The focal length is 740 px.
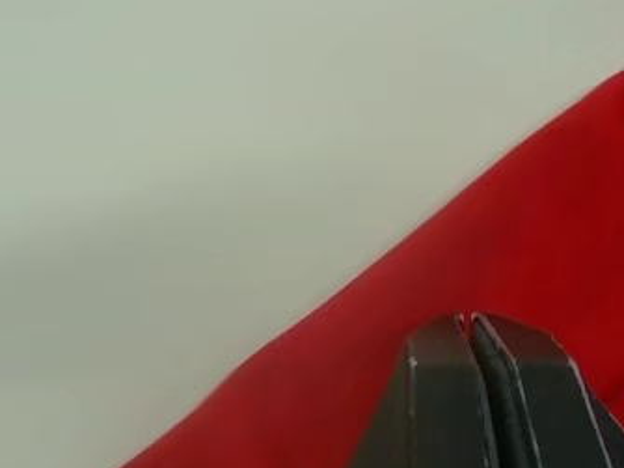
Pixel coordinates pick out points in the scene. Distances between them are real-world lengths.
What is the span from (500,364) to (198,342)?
50 millimetres

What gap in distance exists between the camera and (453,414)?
6.5cm

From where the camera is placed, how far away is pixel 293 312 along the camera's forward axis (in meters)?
0.107

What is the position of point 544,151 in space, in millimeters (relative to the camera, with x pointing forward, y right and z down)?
(112, 36, -13)

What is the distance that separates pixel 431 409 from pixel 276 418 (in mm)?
35

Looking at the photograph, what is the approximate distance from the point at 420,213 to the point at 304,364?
0.092 feet

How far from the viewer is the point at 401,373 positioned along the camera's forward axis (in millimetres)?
73

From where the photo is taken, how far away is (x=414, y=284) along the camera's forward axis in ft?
0.348

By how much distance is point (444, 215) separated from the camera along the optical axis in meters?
0.113

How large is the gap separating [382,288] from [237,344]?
23 mm

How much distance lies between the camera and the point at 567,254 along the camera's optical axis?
101mm

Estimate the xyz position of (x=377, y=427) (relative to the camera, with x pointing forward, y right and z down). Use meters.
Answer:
(0.070, 0.006, 0.019)

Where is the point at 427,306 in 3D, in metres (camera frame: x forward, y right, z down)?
(0.103, 0.016, 0.010)

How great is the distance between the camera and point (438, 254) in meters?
0.108

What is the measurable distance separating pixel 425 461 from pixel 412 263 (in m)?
0.052

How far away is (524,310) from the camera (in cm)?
9.9

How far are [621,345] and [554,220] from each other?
0.81 inches

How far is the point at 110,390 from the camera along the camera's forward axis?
10.1 centimetres
